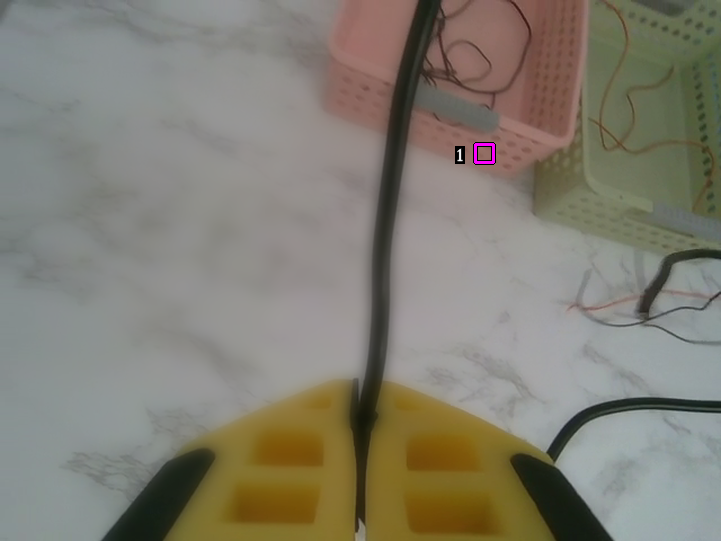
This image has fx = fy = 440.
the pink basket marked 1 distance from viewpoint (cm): 39
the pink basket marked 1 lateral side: right
